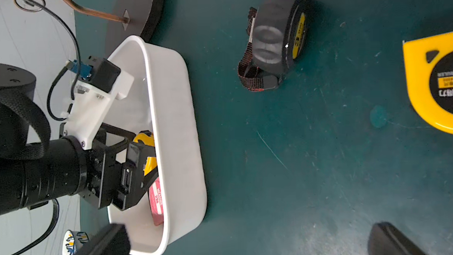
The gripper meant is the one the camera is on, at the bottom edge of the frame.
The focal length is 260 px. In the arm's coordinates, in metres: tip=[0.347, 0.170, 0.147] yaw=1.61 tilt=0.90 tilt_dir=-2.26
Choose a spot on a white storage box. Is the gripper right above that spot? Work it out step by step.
White storage box: pixel (156, 108)
Where the gripper would land: (366, 180)
Offset right in the image ≈ -0.195 m
Offset up in the image ≈ 0.052 m
Image right, in the arm's axes = (cos(yaw), sin(yaw)) = (cos(1.61), sin(1.61)) = (-0.039, 0.999)
Image up, in the arm's axes = (-sin(yaw), cos(yaw)) = (-0.999, -0.039)
Move = offset right × image right + offset up × image up = -0.195 × (-0.039, 0.999) + 0.052 × (-0.999, -0.039) = (-0.044, -0.197) m
New position = tip + move = (0.347, 0.170) + (-0.044, -0.197) = (0.303, -0.027) m
Distance to move = √((-0.044)² + (-0.197)²) = 0.202 m
Lined up (within 0.02 m)? 0.202 ≥ 0.02, so no
